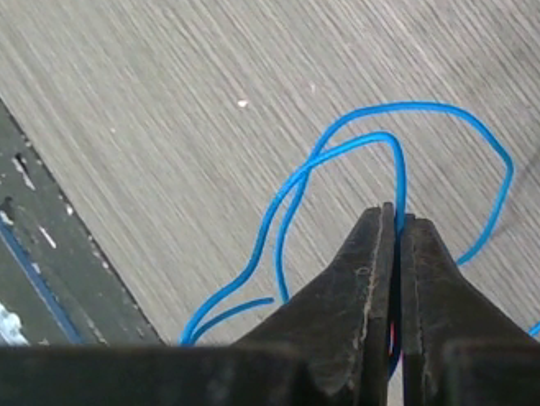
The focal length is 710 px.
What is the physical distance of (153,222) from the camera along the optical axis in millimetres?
315

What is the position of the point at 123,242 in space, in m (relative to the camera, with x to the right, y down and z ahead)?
(-0.062, 0.017, 0.335)

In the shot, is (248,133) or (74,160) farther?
(74,160)

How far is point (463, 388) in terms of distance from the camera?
3.5 cm

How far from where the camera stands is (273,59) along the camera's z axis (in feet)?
0.778

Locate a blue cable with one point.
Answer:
(402, 106)

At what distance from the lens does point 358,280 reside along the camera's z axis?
10.4cm

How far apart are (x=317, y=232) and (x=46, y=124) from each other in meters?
0.153

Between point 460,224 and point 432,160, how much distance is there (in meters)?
0.021

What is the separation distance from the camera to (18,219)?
389 mm

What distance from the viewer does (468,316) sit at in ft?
0.289

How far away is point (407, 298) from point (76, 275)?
0.974ft

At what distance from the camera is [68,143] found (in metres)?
0.335

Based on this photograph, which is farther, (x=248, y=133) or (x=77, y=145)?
(x=77, y=145)

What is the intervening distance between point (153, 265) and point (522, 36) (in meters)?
0.201

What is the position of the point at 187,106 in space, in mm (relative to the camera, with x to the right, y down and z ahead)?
(-29, -36, 274)

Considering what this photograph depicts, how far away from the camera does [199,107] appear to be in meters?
0.270

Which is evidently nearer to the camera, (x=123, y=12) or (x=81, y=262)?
(x=123, y=12)
